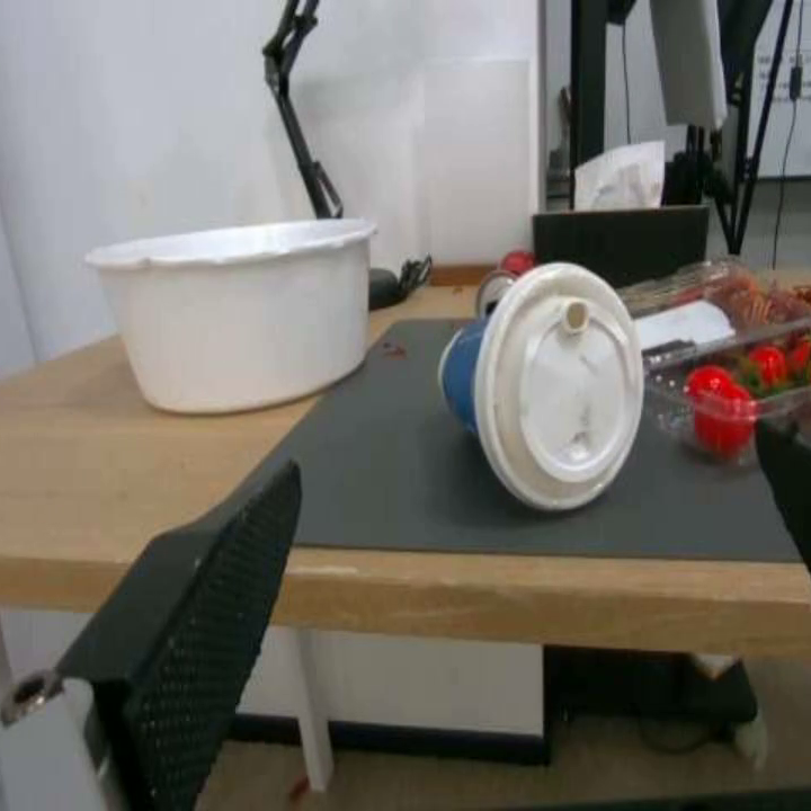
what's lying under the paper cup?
a dark grey mat
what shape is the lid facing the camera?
it's round, with a small raised spout near the rim.
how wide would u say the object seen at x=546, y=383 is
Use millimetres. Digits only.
87
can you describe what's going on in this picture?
a robot gripper is reaching toward a wooden table with a dark grey mat on it. there's a big white tub, a lidded paper cup lying on its side, and clear plastic containers with red fruit that looks like tomatoes. a black jointed arm stands against the white wall behind.
